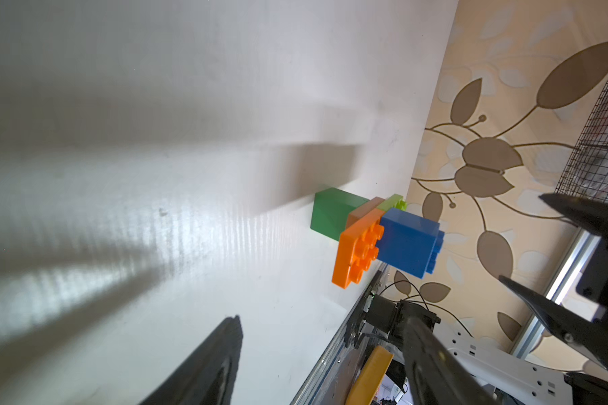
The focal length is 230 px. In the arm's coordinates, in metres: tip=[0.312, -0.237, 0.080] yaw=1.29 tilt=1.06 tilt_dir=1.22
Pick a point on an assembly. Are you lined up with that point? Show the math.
Assembly: pixel (378, 238)
Going straight down, the gripper lands at: (220, 270)
Gap right in the image ≈ 0.076 m
Gap up in the image ≈ -0.007 m, after correcting for the viewing angle (in raw pixels, the point is above the landing spot)
Image right, in the arm's axes = (cos(yaw), sin(yaw)) = (cos(1.29), sin(1.29)) = (0.277, 0.961)
Image up, in the arm's axes = (-sin(yaw), cos(yaw)) = (-0.961, 0.277)
Move = gap right * image right + gap up * image up = 0.076 * (0.277, 0.961) + (-0.007) * (-0.961, 0.277) = (0.028, 0.071) m
Goal = tip + move = (0.312, -0.237) + (0.028, 0.071) = (0.340, -0.166) m
Length of the move = sqrt(0.028^2 + 0.071^2) = 0.076 m
Lined up (within 0.02 m)? 0.076 >= 0.02, so no
